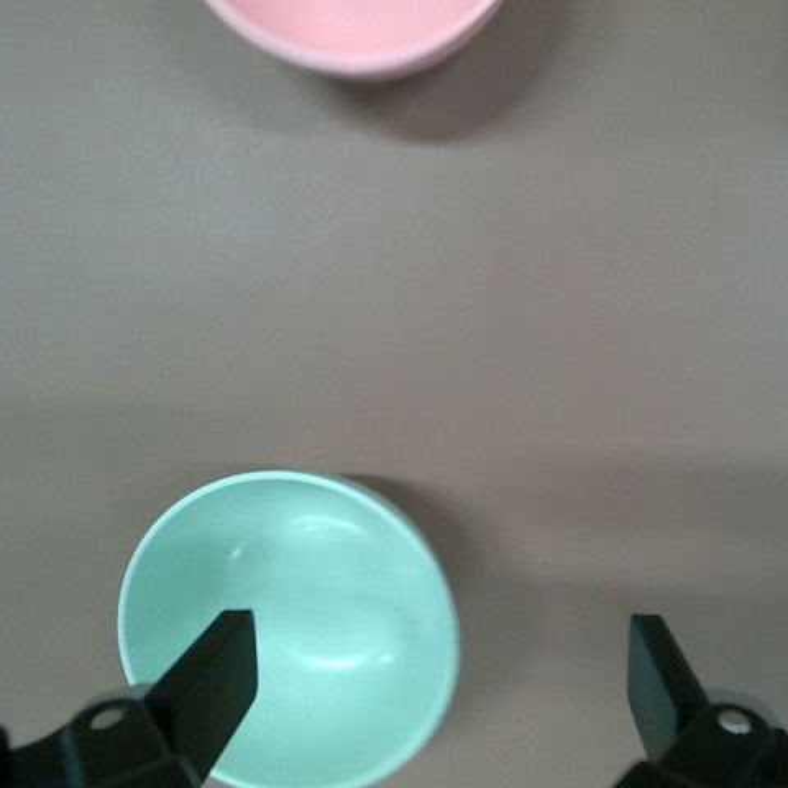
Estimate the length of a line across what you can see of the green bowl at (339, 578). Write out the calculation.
True size ≈ 13.6 cm
Edge pixels: (119, 629), (457, 629)
Size in the image = 457 − 119 = 338 px
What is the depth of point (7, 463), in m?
0.30
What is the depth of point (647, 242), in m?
0.28
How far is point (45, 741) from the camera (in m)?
0.10
